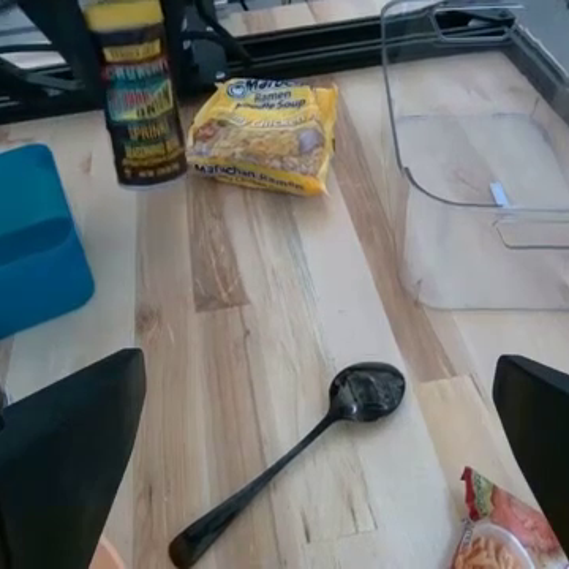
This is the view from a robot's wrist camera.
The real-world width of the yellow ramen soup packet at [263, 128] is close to 12.5 cm.
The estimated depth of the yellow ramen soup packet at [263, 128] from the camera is 43.2 cm.
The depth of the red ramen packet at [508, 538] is 22.5 cm.
